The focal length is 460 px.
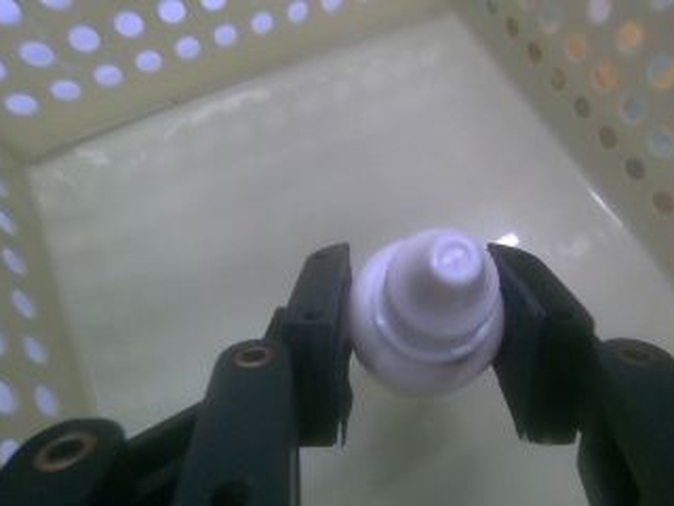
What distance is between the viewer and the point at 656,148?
0.140 m

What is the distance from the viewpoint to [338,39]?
196 millimetres

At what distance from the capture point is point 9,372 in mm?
123

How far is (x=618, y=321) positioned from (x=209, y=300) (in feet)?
0.460

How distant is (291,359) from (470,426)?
91mm

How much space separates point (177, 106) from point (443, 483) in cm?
17.0

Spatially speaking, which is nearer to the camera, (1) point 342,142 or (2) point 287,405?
(2) point 287,405

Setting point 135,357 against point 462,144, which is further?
point 462,144

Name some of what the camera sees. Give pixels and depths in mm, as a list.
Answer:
- floor (245,211): 172 mm
- small white bottle (426,317): 71 mm

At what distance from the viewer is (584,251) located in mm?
159

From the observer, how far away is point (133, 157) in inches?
7.16

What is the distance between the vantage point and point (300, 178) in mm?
176

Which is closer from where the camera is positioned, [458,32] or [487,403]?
[487,403]

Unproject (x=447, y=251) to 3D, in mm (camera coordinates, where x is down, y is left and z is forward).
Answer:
(0, -17, 69)

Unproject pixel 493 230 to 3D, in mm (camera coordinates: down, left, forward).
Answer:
(-8, -58, 165)

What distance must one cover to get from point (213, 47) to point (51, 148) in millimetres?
73

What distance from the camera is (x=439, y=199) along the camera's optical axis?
0.170 m

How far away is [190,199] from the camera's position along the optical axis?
17.5 cm
